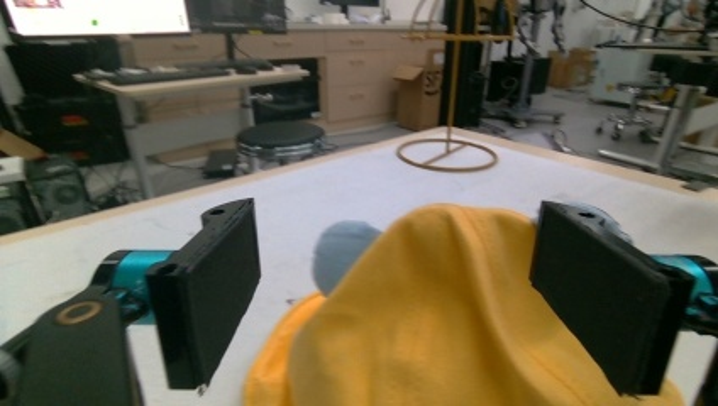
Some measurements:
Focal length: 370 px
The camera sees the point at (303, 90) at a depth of 286.0 centimeters.
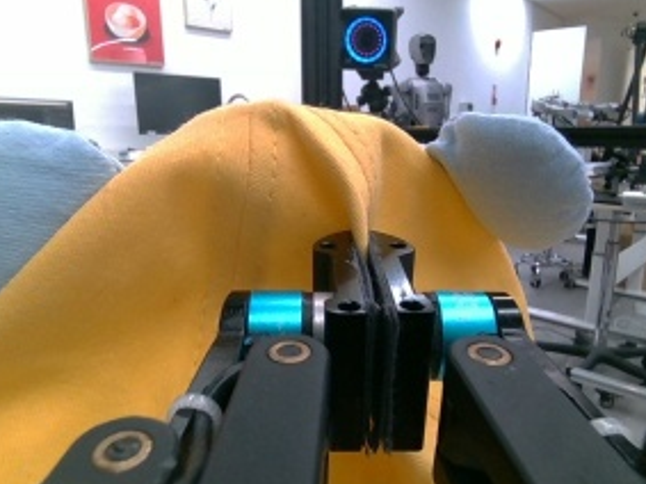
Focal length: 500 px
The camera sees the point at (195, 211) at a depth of 12.5 centimeters.
